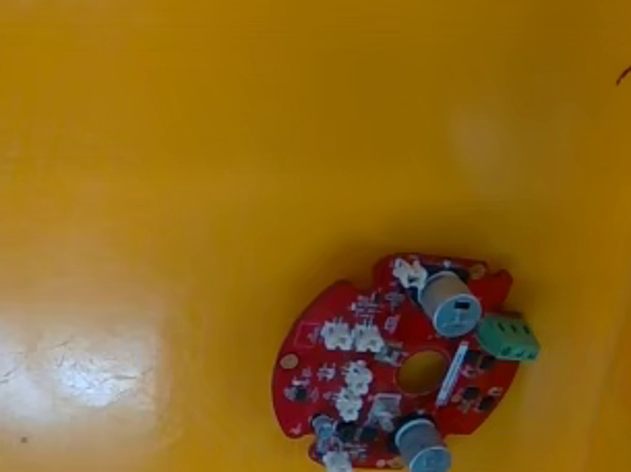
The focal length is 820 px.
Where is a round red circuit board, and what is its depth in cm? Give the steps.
Position in the image: (350, 367)
Opposite edges: (278, 360), (514, 360)
Size in pixels = 514 - 278 = 236 px
Real size ≈ 8.2 cm
Depth = focal length × real size / size in pixels = 820 × 8.2 / 236 = 28.5 cm
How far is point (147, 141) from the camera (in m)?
0.255
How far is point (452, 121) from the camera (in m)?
0.254
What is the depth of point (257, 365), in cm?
28.8
